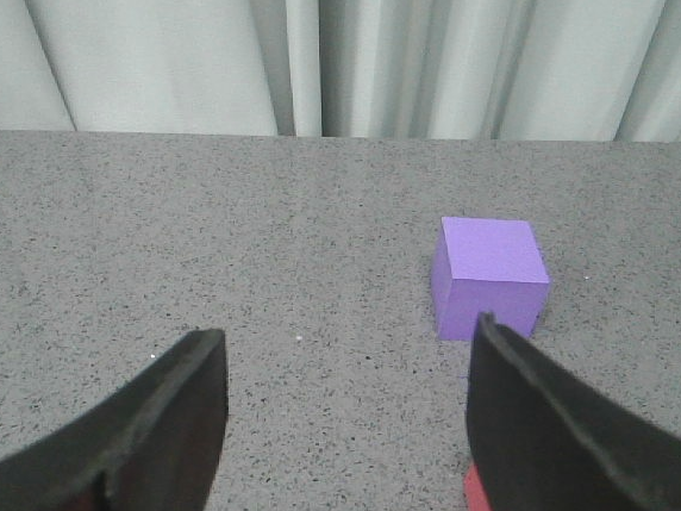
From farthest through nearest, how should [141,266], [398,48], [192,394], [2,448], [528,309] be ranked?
[398,48] → [141,266] → [528,309] → [2,448] → [192,394]

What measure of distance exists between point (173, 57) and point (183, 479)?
506 millimetres

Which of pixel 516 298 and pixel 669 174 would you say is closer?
pixel 516 298

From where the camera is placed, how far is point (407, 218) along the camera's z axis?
498 millimetres

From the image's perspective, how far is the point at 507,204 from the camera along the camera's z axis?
518 millimetres

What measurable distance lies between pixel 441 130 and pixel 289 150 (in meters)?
0.16

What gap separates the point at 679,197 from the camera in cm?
53.5

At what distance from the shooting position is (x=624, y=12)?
513 millimetres

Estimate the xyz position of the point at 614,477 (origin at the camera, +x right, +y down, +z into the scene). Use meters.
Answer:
(0.032, 0.026, 0.069)

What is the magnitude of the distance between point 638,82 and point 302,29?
342 mm

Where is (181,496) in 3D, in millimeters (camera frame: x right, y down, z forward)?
(-24, 37, 92)

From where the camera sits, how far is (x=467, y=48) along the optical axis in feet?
1.76

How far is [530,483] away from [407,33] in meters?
0.52

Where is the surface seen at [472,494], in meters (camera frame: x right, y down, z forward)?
(0.069, 0.125, 0.313)

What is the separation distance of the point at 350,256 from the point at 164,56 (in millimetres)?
259

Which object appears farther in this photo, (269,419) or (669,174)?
(669,174)

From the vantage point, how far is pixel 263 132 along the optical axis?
586mm

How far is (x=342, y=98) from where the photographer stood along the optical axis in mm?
588

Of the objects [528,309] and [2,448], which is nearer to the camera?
[2,448]

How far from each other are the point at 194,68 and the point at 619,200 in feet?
1.34

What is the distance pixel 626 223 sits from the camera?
0.51 metres

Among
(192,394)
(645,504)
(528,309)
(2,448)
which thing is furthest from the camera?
(528,309)

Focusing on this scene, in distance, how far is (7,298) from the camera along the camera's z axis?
0.42 meters
